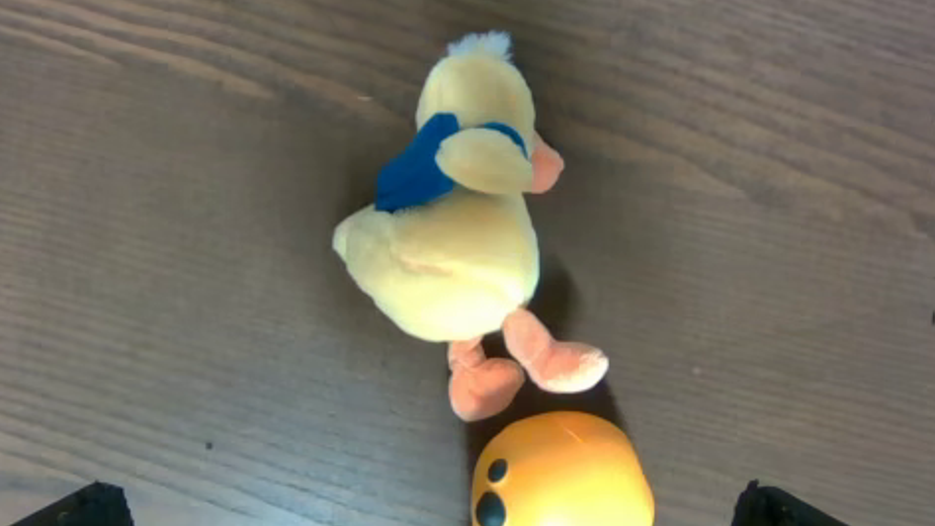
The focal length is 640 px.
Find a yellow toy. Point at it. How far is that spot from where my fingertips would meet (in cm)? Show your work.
Where the fingertips would meet: at (419, 521), depth ≈ 9.5 cm
Yellow toy: at (435, 250), depth ≈ 22.2 cm
Forward = object depth - fingertip depth = 22.2 - 9.5 = 12.7 cm
Right of the fingertips ≈ 0.4 cm
Down from the fingertips ≈ -4.9 cm
Distance = √(forward² + right² + down²) = √(12.7² + 0.4² + (-4.9)²) = 13.6 cm
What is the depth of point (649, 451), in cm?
28.0
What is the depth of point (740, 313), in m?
0.29
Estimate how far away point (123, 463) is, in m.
0.27
